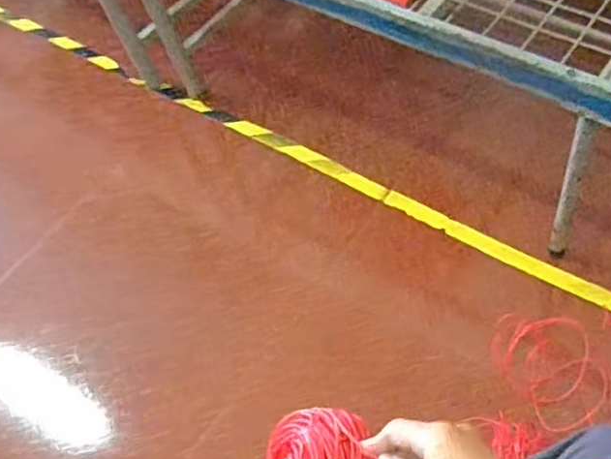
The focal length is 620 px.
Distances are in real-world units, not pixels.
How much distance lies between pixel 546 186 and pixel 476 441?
4.044 feet

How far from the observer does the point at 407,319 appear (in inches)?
51.94

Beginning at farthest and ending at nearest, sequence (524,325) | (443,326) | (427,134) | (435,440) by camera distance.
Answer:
(427,134)
(443,326)
(524,325)
(435,440)

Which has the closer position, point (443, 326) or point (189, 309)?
point (443, 326)

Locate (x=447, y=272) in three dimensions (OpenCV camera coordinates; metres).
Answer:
(0.318, 0.097, 1.352)

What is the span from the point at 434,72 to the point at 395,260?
47.2 centimetres

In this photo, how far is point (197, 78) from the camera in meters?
1.75

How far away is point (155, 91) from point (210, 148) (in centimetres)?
18.9

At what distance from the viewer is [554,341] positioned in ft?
3.49

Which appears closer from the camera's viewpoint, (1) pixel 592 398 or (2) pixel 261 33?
(1) pixel 592 398

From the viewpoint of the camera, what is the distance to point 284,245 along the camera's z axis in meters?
1.58

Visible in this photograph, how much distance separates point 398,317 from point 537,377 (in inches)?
14.07

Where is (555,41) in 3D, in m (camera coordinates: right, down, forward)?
(0.385, -0.288, 0.947)

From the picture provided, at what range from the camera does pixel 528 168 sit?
1465 mm

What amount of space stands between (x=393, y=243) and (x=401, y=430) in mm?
1079

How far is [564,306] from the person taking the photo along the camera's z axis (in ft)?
3.82

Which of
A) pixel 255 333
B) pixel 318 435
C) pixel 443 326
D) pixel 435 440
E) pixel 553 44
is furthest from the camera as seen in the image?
pixel 255 333

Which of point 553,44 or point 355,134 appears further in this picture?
point 355,134

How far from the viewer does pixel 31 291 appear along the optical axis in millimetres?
1566

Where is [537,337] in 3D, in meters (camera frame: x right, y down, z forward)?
(0.425, 0.197, 1.074)

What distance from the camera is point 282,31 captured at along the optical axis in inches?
66.61

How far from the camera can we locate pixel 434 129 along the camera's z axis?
5.088 feet

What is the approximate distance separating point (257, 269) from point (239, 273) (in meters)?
0.04
